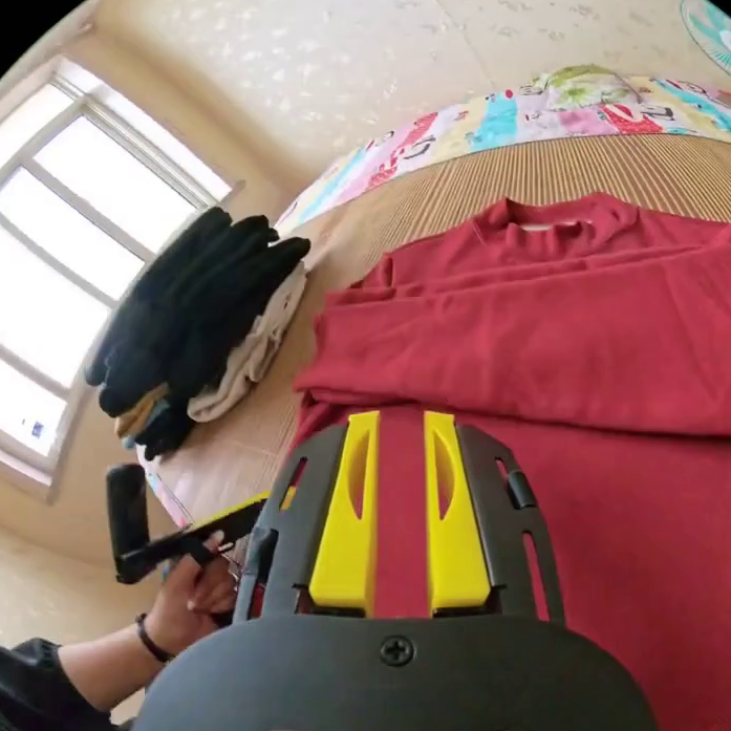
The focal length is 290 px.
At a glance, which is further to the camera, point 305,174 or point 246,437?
point 305,174

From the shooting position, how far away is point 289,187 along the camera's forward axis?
1.649m

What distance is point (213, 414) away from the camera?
48.8 cm

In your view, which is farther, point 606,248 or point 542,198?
point 542,198

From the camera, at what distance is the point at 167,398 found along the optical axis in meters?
0.482

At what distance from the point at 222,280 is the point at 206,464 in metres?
0.291

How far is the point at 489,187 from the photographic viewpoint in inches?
16.21

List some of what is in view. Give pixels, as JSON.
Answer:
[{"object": "red long sleeve", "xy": [584, 363]}, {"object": "window", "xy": [28, 256]}]

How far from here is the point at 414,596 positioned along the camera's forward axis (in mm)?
151

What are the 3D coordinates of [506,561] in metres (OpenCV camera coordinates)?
(0.033, 0.046, 0.054)

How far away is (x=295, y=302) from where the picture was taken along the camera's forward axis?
0.540 meters

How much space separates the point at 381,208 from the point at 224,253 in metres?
0.324

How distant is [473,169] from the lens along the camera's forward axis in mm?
482

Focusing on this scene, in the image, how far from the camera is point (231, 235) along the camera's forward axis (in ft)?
1.602

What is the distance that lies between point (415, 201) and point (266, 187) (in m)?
1.462

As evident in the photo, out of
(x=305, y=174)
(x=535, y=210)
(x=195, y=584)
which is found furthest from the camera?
(x=305, y=174)

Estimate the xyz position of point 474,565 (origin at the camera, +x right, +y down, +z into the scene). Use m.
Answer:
(0.025, 0.046, 0.055)

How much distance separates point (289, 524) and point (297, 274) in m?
0.570
